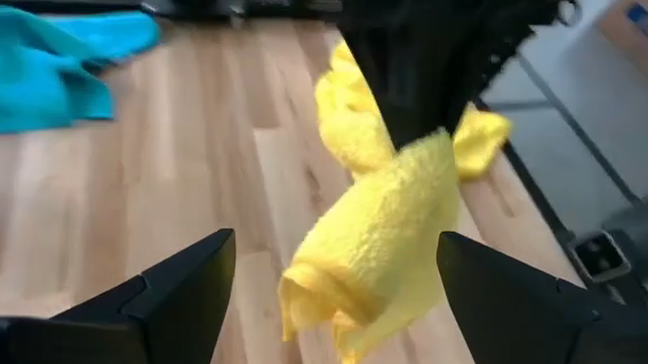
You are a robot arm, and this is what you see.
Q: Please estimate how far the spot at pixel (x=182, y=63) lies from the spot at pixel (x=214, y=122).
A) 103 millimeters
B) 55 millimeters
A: A) 103 millimeters
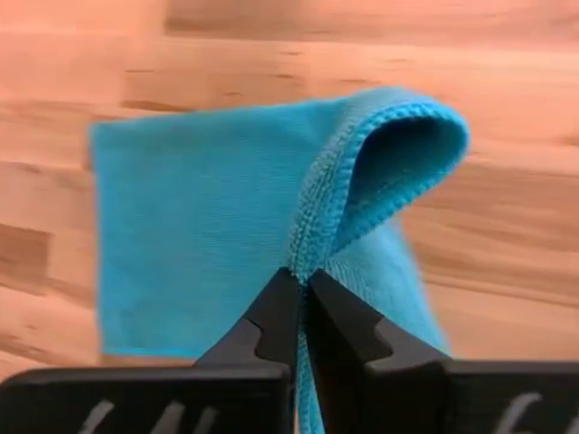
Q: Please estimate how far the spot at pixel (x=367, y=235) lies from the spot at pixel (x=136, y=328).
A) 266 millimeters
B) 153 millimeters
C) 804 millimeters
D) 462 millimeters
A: B) 153 millimeters
